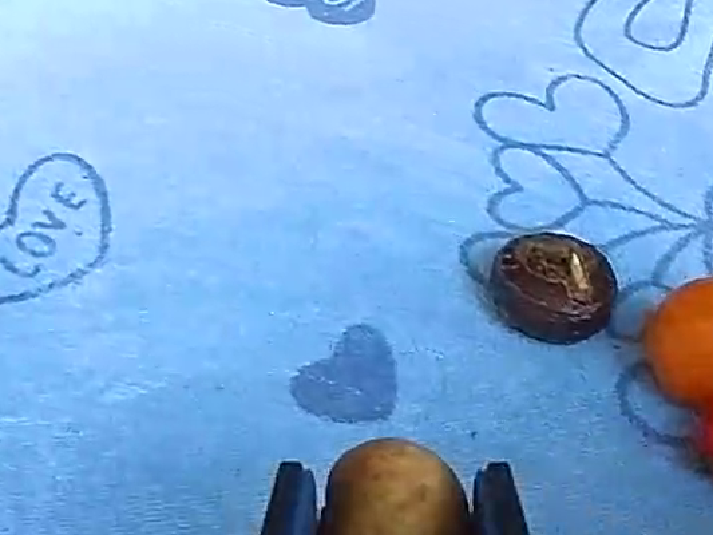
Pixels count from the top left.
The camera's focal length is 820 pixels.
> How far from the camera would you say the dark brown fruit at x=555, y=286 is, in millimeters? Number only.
247
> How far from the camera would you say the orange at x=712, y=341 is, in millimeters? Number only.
220
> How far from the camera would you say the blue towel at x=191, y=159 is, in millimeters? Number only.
312
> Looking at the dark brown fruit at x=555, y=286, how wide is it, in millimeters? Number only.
39
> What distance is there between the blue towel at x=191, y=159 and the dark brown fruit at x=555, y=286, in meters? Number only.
0.15
